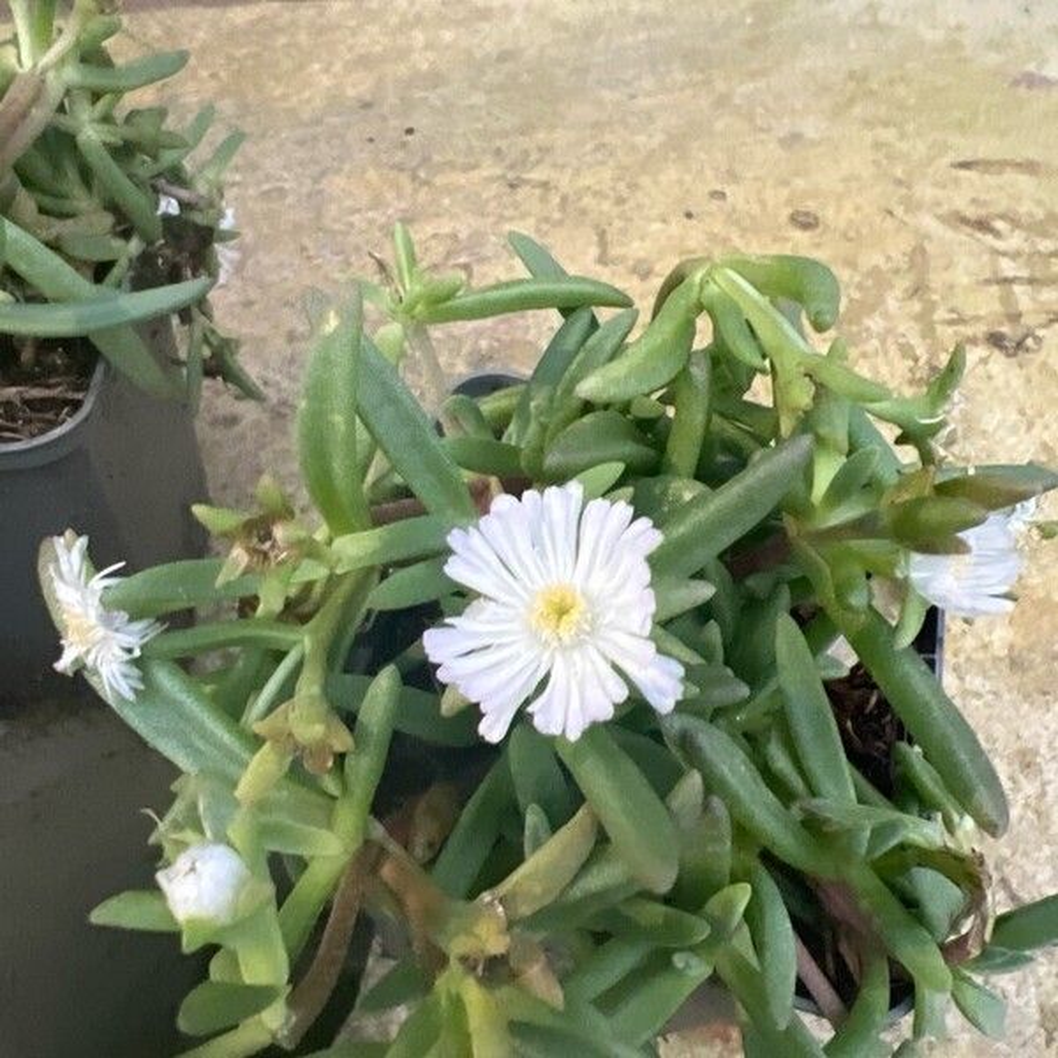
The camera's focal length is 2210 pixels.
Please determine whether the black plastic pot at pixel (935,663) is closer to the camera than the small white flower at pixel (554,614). no
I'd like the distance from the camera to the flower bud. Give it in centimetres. 30.7cm
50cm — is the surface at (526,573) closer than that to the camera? yes
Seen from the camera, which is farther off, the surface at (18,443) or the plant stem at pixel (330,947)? the surface at (18,443)
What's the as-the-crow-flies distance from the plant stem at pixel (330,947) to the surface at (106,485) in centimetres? 12.7cm
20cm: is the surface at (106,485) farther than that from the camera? yes
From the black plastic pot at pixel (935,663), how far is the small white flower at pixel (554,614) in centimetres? 10.7cm
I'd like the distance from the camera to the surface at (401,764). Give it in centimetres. 39.1cm
